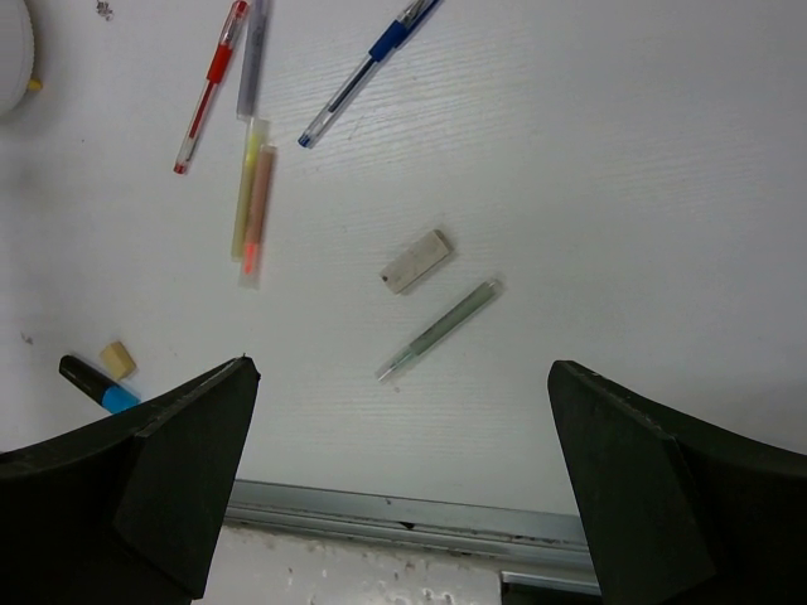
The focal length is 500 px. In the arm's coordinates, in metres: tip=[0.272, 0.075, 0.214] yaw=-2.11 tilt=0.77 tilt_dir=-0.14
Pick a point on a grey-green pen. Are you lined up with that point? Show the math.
Grey-green pen: pixel (441, 330)
Going straight down, the gripper lands at: (511, 285)
Error right in the image ≈ -0.048 m
Error up in the image ≈ -0.035 m
Image right, in the arm's axes = (cos(yaw), sin(yaw)) = (cos(-2.11), sin(-2.11)) = (-0.513, -0.858)
Image up, in the arm's axes = (-sin(yaw), cos(yaw)) = (0.858, -0.513)
Move = error right * image right + error up * image up = -0.048 * (-0.513, -0.858) + (-0.035) * (0.858, -0.513) = (-0.005, 0.059) m
Target = tip + move = (0.272, 0.075) + (-0.005, 0.059) = (0.267, 0.134) m
Length of the move = sqrt((-0.005)^2 + 0.059^2) = 0.059 m
Lined up (within 0.02 m)? 0.059 >= 0.02, so no
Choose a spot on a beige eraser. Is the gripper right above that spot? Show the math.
Beige eraser: pixel (416, 261)
Going straight down, the gripper lands at: (511, 285)
Error right in the image ≈ -0.065 m
Error up in the image ≈ 0.016 m
Image right, in the arm's axes = (cos(yaw), sin(yaw)) = (cos(-2.11), sin(-2.11)) = (-0.513, -0.858)
Image up, in the arm's axes = (-sin(yaw), cos(yaw)) = (0.858, -0.513)
Move = error right * image right + error up * image up = -0.065 * (-0.513, -0.858) + 0.016 * (0.858, -0.513) = (0.047, 0.048) m
Target = tip + move = (0.272, 0.075) + (0.047, 0.048) = (0.319, 0.123) m
Length of the move = sqrt(0.047^2 + 0.048^2) = 0.067 m
Lined up (within 0.02 m)? 0.067 >= 0.02, so no
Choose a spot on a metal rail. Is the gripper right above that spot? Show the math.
Metal rail: pixel (404, 511)
Going straight down, the gripper lands at: (511, 285)
Error right in the image ≈ -0.088 m
Error up in the image ≈ -0.200 m
Image right, in the arm's axes = (cos(yaw), sin(yaw)) = (cos(-2.11), sin(-2.11)) = (-0.513, -0.858)
Image up, in the arm's axes = (-sin(yaw), cos(yaw)) = (0.858, -0.513)
Move = error right * image right + error up * image up = -0.088 * (-0.513, -0.858) + (-0.200) * (0.858, -0.513) = (-0.126, 0.178) m
Target = tip + move = (0.272, 0.075) + (-0.126, 0.178) = (0.146, 0.253) m
Length of the move = sqrt((-0.126)^2 + 0.178^2) = 0.218 m
Lined up (within 0.02 m)? 0.218 >= 0.02, so no
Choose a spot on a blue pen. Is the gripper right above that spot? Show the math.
Blue pen: pixel (367, 69)
Going straight down, the gripper lands at: (511, 285)
Error right in the image ≈ -0.104 m
Error up in the image ≈ 0.152 m
Image right, in the arm's axes = (cos(yaw), sin(yaw)) = (cos(-2.11), sin(-2.11)) = (-0.513, -0.858)
Image up, in the arm's axes = (-sin(yaw), cos(yaw)) = (0.858, -0.513)
Move = error right * image right + error up * image up = -0.104 * (-0.513, -0.858) + 0.152 * (0.858, -0.513) = (0.184, 0.011) m
Target = tip + move = (0.272, 0.075) + (0.184, 0.011) = (0.456, 0.086) m
Length of the move = sqrt(0.184^2 + 0.011^2) = 0.184 m
Lined up (within 0.02 m)? 0.184 >= 0.02, so no
